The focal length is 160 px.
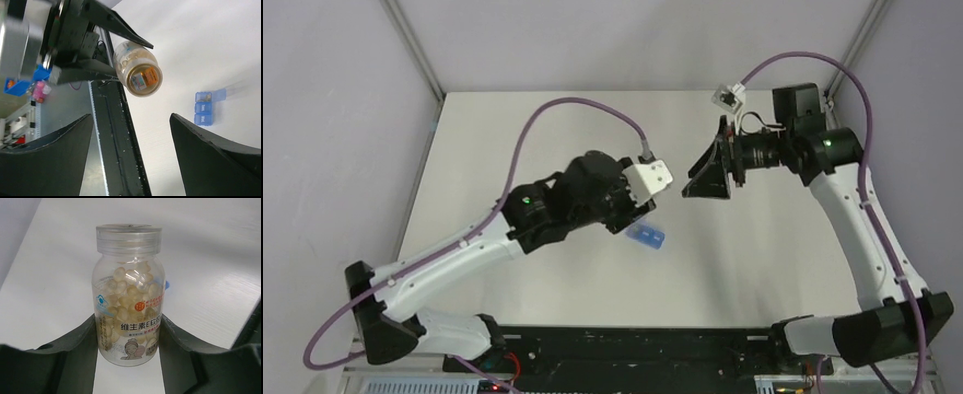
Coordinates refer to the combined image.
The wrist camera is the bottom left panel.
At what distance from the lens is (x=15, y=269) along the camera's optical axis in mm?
552

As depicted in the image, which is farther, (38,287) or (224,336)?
(38,287)

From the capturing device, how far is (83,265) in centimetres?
47.0

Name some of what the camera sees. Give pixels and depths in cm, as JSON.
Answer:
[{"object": "bottle", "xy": [128, 300], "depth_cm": 9.2}]

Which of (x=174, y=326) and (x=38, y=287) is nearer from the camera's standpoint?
(x=174, y=326)

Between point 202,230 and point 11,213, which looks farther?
point 11,213

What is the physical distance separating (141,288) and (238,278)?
345mm

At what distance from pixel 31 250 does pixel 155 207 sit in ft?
1.39

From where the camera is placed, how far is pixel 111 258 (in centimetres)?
8.7

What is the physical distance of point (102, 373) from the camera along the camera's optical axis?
0.43 m

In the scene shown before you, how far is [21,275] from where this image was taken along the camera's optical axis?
54.2 centimetres

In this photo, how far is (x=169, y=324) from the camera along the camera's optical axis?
0.11m

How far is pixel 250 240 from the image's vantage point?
34.4cm

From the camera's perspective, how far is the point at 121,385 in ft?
1.34

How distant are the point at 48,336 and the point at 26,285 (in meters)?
0.19

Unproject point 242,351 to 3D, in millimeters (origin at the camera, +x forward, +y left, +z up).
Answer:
(39, -28, -14)

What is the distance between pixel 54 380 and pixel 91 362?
4.8cm

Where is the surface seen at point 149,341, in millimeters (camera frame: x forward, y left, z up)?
(112, -13, -32)
